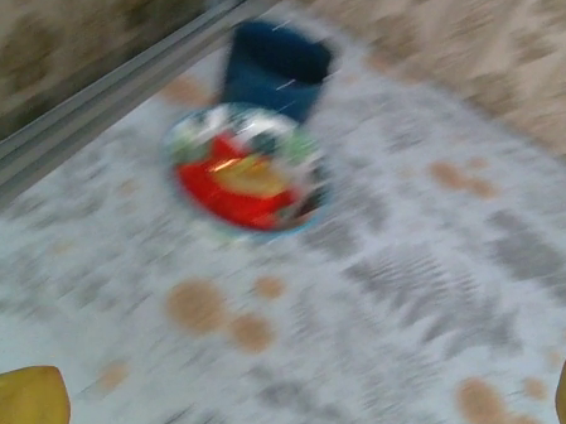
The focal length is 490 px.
Operator: How should I move, left or right, to get my gripper in line with the mug at (276, 67)? Answer in JSON.
Robot: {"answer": "left"}
Operator: How long is a straight line from the fingertips to the dish at (251, 168)? Report lengths in inches. Roughly is fine. Answer in JSON.
Robot: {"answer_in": 11}
Operator: If we only count the gripper's forward direction, how far is the mug at (276, 67) from the fingertips? Report lengths in inches. Roughly is fine. Answer in JSON.
Robot: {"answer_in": 14}
